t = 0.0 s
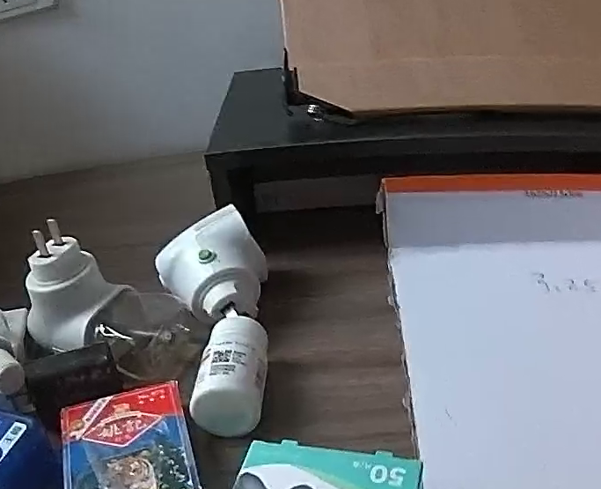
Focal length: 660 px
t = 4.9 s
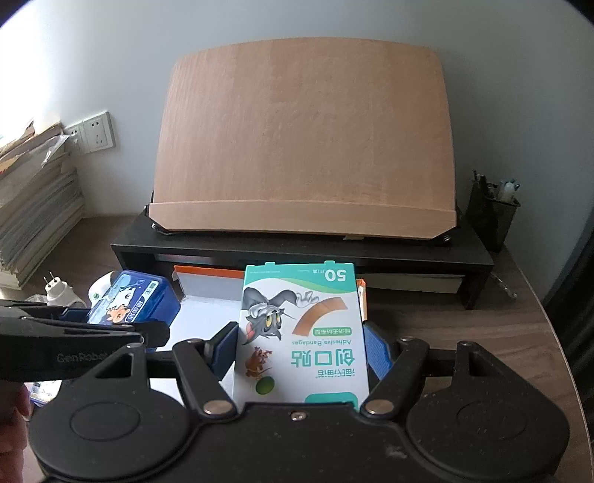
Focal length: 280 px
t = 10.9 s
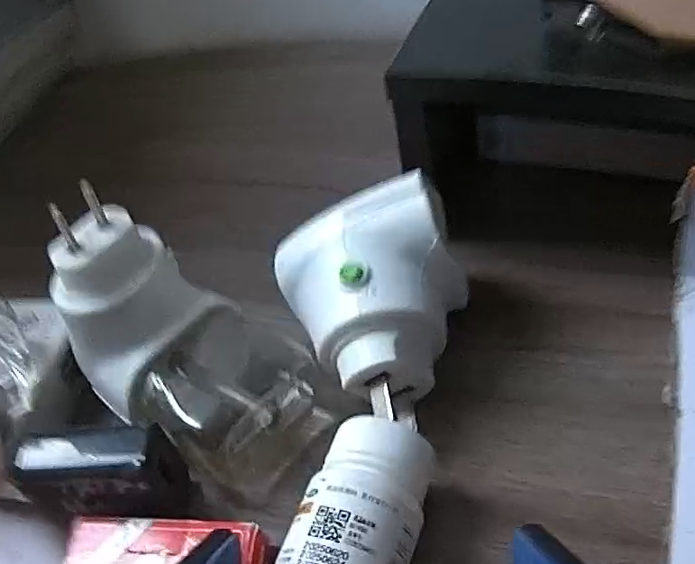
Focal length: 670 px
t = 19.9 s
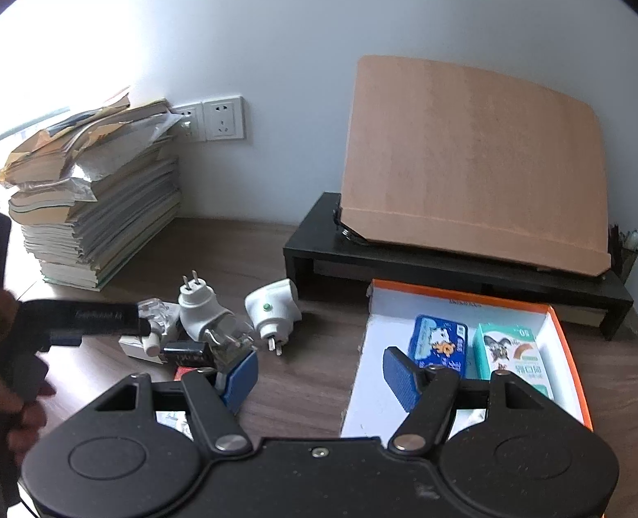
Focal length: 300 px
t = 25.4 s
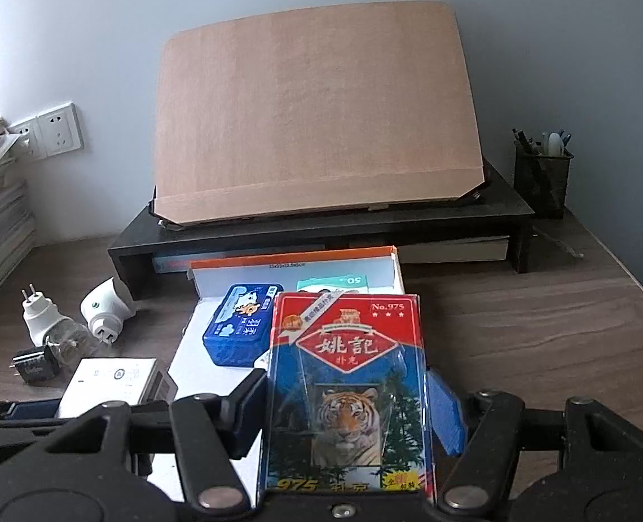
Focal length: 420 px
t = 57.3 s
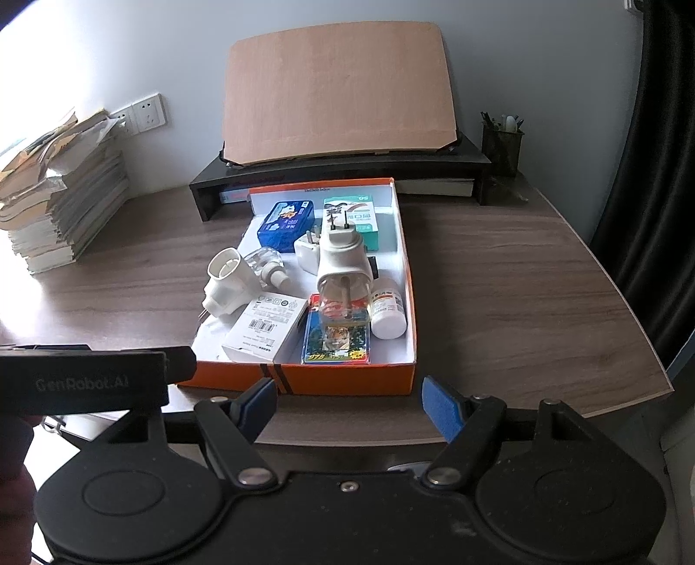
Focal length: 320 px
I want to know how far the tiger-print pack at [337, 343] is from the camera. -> Approximately 283 millimetres
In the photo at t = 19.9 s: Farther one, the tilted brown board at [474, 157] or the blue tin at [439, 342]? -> The tilted brown board
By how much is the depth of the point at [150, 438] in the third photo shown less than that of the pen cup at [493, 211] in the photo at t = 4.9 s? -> 176 millimetres
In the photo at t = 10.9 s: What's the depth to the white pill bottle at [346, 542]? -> Approximately 152 millimetres
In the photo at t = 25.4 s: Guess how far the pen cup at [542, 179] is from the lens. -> Approximately 527 millimetres
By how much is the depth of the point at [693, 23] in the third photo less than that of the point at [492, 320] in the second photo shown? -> 92 millimetres
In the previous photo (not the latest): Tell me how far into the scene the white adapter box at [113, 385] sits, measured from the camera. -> Approximately 188 millimetres
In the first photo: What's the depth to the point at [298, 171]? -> Approximately 430 millimetres
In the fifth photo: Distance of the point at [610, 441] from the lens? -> Approximately 68 millimetres
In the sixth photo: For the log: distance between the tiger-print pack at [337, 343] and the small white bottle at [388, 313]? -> Approximately 53 millimetres
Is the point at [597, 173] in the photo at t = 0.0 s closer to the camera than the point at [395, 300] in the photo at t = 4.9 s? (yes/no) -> No
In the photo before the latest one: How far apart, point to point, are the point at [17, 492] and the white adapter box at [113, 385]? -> Approximately 153 millimetres
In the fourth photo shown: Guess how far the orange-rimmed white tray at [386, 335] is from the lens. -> Approximately 328 millimetres
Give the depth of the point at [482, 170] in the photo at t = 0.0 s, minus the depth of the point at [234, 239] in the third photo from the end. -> -125 millimetres
